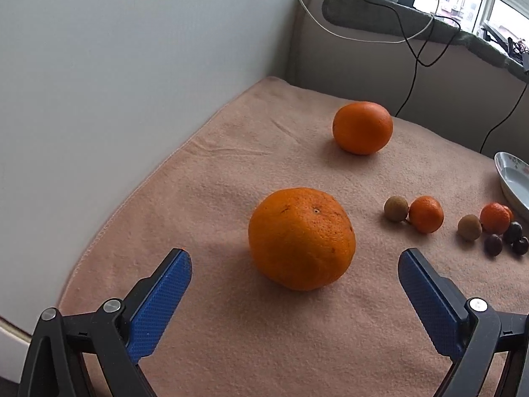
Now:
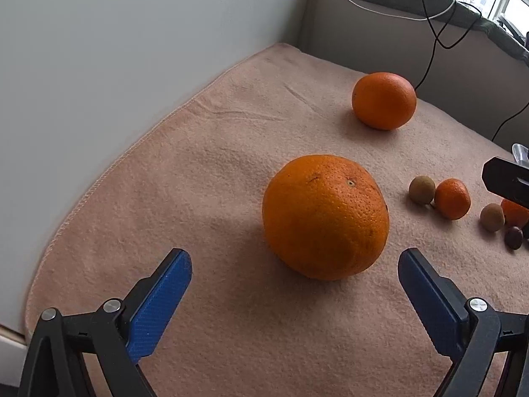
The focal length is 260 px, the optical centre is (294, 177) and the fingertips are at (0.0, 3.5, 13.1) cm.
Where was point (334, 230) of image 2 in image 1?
[301, 250]
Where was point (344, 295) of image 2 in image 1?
[320, 302]
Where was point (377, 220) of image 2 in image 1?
[339, 240]
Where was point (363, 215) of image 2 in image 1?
[324, 237]
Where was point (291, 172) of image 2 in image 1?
[268, 205]
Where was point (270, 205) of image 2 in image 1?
[253, 231]
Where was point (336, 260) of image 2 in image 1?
[306, 274]
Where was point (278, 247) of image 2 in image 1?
[261, 265]
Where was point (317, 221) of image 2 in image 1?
[287, 243]
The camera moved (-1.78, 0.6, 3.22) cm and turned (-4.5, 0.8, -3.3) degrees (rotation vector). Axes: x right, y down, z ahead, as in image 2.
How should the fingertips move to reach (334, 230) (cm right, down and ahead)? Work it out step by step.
In image 1: (301, 250)
Lens distortion: small
Without the rotation = (301, 250) rotated by (4.5, -0.8, 3.3) degrees = (294, 229)
Disparity in x = 294 - 334 = -40 px
Pixels from centre = 294 - 294 = 0 px
Depth = (focal length · move right - pixels from centre · move ahead) / disparity = (260 · (-1.78) - 0 · 3.22) / (-40) = (-462.8 - 0) / (-40) = -462.8 / (-40) = 11.6 cm
Right of the camera = (x - centre x) · depth / focal length = (334 - 294) · 11.6 / 260 = 1.8 cm
Down from the camera = (y - centre y) · depth / focal length = (230 - 177) · 11.6 / 260 = 2.4 cm
From the fingertips = (right, down, depth) - fingertips = (1.8, 2.4, 11.6) - (0.0, 3.5, 13.1) = (1.8, -1.1, -1.5) cm
Between the fingers? maybe
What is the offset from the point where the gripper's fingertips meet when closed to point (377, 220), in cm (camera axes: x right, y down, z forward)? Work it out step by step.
In image 1: (339, 240)
Lens distortion: small
Without the rotation = (339, 240) rotated by (4.5, -0.8, 3.3) degrees = (332, 221)
Disparity in x = 332 - 377 = -45 px
Pixels from centre = 332 - 294 = 38 px
Depth = (focal length · move right - pixels from centre · move ahead) / disparity = (260 · (-1.78) - 38 · 3.22) / (-45) = (-462.8 - 122.36) / (-45) = -585.16 / (-45) = 13.0 cm
Right of the camera ≈ 4.3 cm
Down from the camera ≈ 2.3 cm
From the fingertips = (right, down, depth) - fingertips = (4.3, 2.3, 13.0) - (0.0, 3.5, 13.1) = (4.3, -1.2, -0.1) cm
Between the fingers? maybe
